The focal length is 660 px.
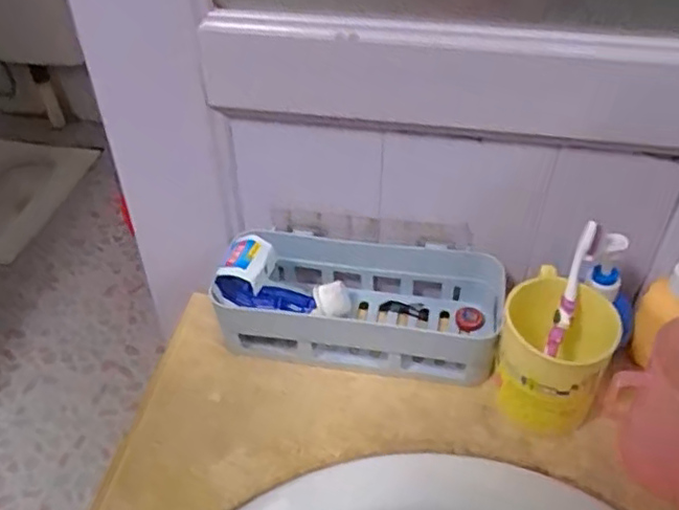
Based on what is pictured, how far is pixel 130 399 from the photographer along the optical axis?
4.652 ft

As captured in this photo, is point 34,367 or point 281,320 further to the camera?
point 34,367

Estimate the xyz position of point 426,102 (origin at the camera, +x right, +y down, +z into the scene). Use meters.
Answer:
(0.071, -0.125, 0.536)

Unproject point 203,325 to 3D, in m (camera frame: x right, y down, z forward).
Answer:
(-0.130, 0.067, 0.631)

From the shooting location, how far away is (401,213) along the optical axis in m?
0.630

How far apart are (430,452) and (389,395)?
0.063 meters

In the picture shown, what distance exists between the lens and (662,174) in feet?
1.727

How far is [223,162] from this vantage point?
1.858 feet

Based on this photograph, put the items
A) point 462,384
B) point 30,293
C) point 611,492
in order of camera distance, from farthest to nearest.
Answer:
point 30,293, point 462,384, point 611,492

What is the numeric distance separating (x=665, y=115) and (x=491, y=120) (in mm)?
129

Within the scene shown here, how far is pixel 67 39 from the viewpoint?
1763 millimetres

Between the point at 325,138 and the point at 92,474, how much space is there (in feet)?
3.408

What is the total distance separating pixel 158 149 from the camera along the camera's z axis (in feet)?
1.871

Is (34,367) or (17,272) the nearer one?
(34,367)

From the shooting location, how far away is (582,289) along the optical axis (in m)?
0.517

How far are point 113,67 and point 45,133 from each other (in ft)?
5.346

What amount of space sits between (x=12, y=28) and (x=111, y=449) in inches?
47.11

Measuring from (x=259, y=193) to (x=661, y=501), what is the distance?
16.81 inches

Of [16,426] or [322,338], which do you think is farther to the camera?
[16,426]

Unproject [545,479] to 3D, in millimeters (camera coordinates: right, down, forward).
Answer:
(156, 169, 497)

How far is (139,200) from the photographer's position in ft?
2.022

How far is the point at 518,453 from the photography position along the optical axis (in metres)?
0.525

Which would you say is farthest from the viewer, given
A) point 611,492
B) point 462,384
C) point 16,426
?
point 16,426
